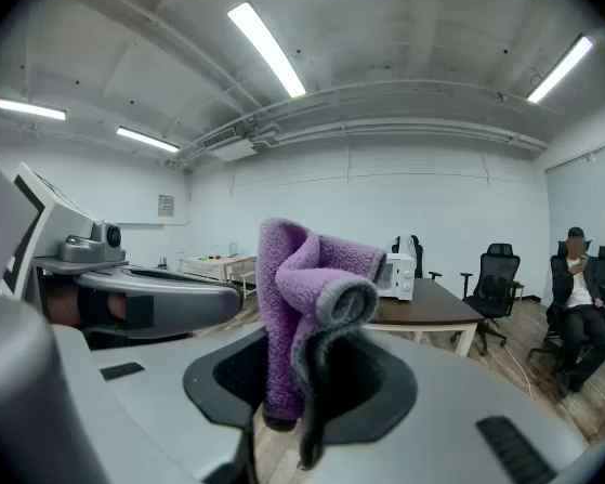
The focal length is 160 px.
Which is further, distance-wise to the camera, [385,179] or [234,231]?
[234,231]

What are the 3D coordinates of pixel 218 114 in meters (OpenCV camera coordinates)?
(-1.556, -2.342, 2.380)

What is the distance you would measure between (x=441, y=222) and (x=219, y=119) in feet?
14.206

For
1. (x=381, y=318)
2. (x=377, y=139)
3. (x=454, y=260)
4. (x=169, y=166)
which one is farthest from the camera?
(x=169, y=166)

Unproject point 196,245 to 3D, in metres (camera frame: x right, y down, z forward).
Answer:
(-2.878, 0.085, 4.025)

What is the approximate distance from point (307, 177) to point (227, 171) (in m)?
2.083

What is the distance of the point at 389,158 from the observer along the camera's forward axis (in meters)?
2.408

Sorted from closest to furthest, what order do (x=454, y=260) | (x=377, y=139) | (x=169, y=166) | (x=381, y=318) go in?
(x=381, y=318)
(x=454, y=260)
(x=377, y=139)
(x=169, y=166)

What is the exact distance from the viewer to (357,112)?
89.13 inches

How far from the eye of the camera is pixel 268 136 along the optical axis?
8.460 ft

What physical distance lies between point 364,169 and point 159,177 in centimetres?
474.0

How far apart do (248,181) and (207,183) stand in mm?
1436

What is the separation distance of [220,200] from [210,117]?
1859 mm

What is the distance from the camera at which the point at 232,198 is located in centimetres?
354.6

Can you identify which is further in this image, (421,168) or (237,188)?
(237,188)

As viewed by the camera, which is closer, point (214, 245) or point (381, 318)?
point (381, 318)

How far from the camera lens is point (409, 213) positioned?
2317 mm

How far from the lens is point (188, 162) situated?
12.063ft

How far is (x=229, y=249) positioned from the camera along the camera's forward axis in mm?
2800

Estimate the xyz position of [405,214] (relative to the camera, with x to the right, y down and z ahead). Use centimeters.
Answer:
(163.9, -43.6, 234.4)

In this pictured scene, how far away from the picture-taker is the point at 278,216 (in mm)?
3129

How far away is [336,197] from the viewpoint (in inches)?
107.98

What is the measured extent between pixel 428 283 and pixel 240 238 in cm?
334.9
